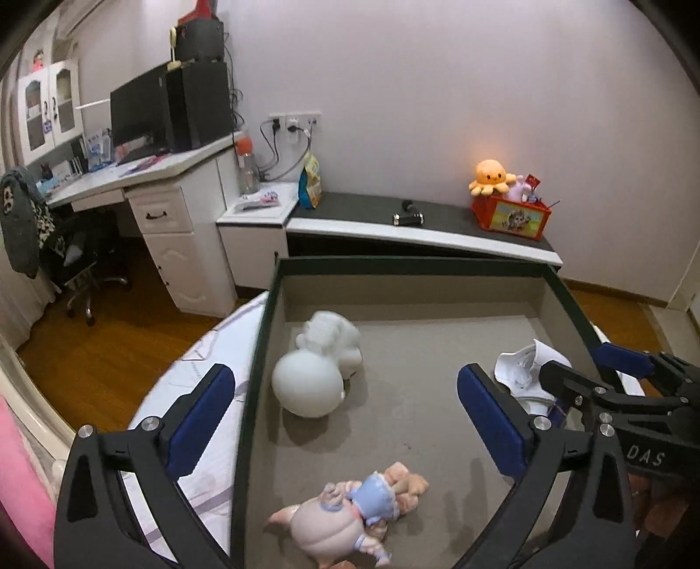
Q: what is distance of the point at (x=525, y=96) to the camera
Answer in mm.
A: 744 mm
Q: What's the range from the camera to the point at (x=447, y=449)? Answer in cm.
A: 15.3 cm
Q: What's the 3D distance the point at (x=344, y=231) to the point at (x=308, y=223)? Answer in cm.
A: 15.1 cm
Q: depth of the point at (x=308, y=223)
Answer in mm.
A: 992 mm
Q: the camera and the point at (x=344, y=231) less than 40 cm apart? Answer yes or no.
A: No
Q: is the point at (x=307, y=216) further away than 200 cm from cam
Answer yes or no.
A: No
